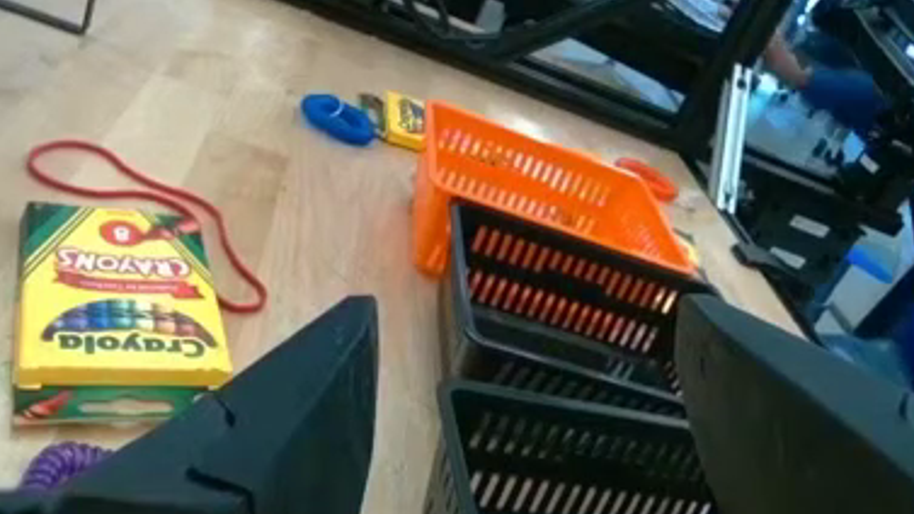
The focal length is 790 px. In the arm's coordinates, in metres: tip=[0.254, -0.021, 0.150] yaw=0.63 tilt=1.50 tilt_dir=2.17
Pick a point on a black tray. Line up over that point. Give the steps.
Black tray: pixel (556, 306)
Spot straight below the gripper: below the image
Error right in the image ≈ 0.105 m
Error up in the image ≈ 0.256 m
Image right, in the arm's axes = (cos(yaw), sin(yaw)) = (cos(0.63), sin(0.63)) = (0.808, 0.589)
Image up, in the arm's axes = (-sin(yaw), cos(yaw)) = (-0.589, 0.808)
Move = error right × image right + error up × image up = 0.105 × (0.808, 0.589) + 0.256 × (-0.589, 0.808) = (-0.066, 0.269) m
Target = tip + move = (0.254, -0.021) + (-0.066, 0.269) = (0.188, 0.248) m
Length of the move = √((-0.066)² + 0.269²) = 0.277 m
Already lined up (within 0.02 m)? 0.277 ≥ 0.02, so no
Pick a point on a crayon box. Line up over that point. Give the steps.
Crayon box: pixel (120, 330)
Spot straight below the gripper: below the image
Error right in the image ≈ -0.082 m
Error up in the image ≈ 0.149 m
Image right, in the arm's axes = (cos(yaw), sin(yaw)) = (cos(0.63), sin(0.63)) = (0.808, 0.589)
Image up, in the arm's axes = (-sin(yaw), cos(yaw)) = (-0.589, 0.808)
Move = error right × image right + error up × image up = -0.082 × (0.808, 0.589) + 0.149 × (-0.589, 0.808) = (-0.154, 0.072) m
Target = tip + move = (0.254, -0.021) + (-0.154, 0.072) = (0.100, 0.051) m
Length of the move = √((-0.154)² + 0.072²) = 0.170 m
Already lined up (within 0.02 m)? 0.170 ≥ 0.02, so no
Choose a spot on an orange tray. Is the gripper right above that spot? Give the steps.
Orange tray: pixel (490, 166)
Spot straight below the gripper: below the image
Error right in the image ≈ 0.065 m
Error up in the image ≈ 0.370 m
Image right, in the arm's axes = (cos(yaw), sin(yaw)) = (cos(0.63), sin(0.63)) = (0.808, 0.589)
Image up, in the arm's axes = (-sin(yaw), cos(yaw)) = (-0.589, 0.808)
Move = error right × image right + error up × image up = 0.065 × (0.808, 0.589) + 0.370 × (-0.589, 0.808) = (-0.165, 0.337) m
Target = tip + move = (0.254, -0.021) + (-0.165, 0.337) = (0.089, 0.316) m
Length of the move = √((-0.165)² + 0.337²) = 0.375 m
Lined up (within 0.02 m)? 0.375 ≥ 0.02, so no
